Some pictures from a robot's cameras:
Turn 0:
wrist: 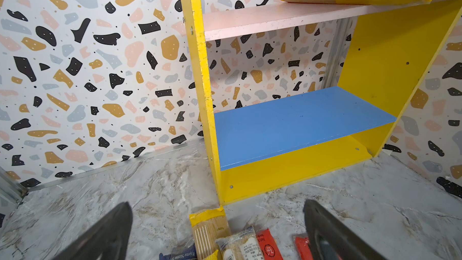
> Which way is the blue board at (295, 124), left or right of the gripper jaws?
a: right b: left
a
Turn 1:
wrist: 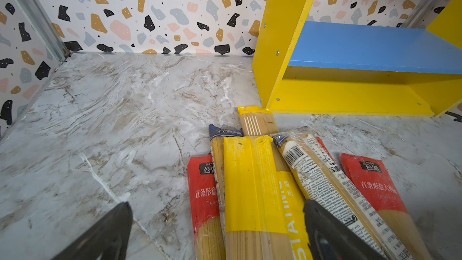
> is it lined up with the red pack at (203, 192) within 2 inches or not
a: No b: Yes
a
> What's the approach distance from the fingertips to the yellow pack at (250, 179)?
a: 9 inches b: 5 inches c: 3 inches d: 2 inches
b
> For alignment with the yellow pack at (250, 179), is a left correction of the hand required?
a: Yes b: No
b
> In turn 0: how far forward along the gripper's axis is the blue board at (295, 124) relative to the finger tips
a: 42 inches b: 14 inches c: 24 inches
b
